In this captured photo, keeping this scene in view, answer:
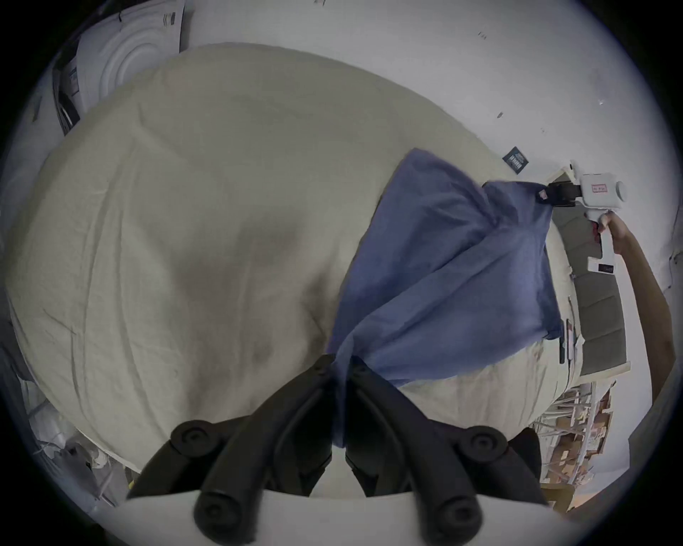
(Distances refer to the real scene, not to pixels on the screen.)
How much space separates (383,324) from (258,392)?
0.10 metres

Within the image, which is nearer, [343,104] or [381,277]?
[381,277]

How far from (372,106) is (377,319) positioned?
16.67 inches

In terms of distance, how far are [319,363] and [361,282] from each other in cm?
8.7

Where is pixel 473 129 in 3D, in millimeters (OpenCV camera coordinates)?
(683, -748, 720)

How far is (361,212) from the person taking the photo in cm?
20.2

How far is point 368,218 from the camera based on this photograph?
0.20 meters

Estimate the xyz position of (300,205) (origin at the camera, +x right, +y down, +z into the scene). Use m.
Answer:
(-0.039, -0.064, 0.178)

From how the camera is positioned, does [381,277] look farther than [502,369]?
No

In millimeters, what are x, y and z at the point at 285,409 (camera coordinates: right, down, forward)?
(-21, 50, 62)

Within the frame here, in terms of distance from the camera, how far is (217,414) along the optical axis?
102 millimetres

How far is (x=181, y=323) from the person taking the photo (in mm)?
113

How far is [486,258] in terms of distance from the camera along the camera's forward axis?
0.20m

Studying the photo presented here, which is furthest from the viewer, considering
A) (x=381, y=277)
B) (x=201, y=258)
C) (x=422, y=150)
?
(x=422, y=150)

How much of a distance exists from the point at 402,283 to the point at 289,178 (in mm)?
150

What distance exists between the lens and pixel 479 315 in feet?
0.59

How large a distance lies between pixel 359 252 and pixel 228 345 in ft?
0.44

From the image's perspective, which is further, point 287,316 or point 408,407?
point 287,316

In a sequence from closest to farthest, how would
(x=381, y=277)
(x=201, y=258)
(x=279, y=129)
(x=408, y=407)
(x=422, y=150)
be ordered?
(x=408, y=407) < (x=201, y=258) < (x=381, y=277) < (x=279, y=129) < (x=422, y=150)

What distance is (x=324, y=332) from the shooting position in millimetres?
151

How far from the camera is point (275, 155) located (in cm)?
18.8

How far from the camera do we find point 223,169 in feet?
0.53

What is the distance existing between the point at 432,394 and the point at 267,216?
23.0cm
